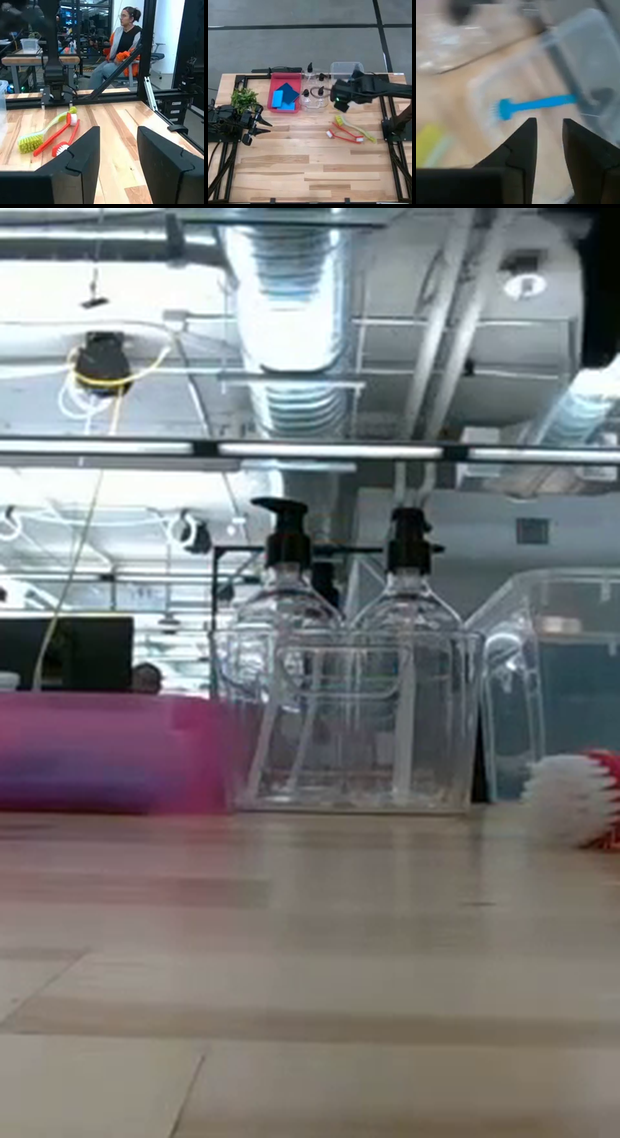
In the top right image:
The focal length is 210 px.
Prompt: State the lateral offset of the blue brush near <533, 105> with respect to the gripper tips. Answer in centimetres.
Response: Left: 0.3 cm

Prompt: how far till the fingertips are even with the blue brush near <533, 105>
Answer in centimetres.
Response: 28.1 cm

